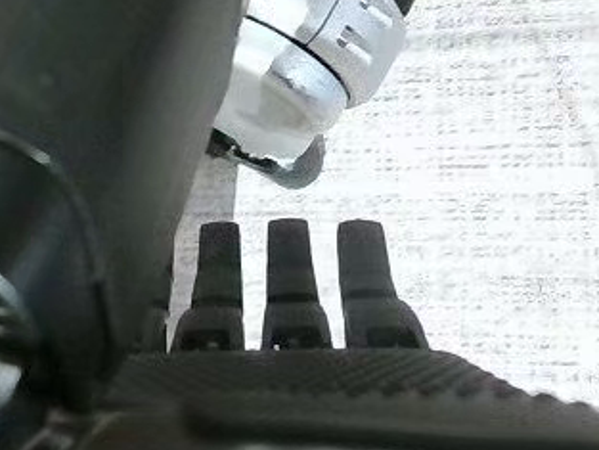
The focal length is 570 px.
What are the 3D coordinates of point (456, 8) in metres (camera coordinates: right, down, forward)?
(0.153, -0.217, 0.609)

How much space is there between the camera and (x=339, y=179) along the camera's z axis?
61.2 centimetres

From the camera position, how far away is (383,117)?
611 millimetres

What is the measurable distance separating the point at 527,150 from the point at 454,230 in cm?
10.2

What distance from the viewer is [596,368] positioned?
0.610 meters

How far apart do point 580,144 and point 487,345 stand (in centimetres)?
21.3

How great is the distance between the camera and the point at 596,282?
23.98 inches

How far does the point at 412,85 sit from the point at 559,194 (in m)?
0.174

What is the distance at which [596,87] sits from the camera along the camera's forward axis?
60.6 cm

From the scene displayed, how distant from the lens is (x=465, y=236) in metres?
0.611

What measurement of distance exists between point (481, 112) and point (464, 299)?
18.6 centimetres

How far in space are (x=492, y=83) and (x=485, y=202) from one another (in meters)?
0.117

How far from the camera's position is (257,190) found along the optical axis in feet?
2.013

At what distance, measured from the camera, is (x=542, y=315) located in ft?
2.004

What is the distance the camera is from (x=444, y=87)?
2.001 feet

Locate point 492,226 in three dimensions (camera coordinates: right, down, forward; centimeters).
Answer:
(18.5, 0.1, 61.0)

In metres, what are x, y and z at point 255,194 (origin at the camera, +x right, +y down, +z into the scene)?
(-0.047, -0.033, 0.614)

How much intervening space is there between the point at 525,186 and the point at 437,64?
0.147 m
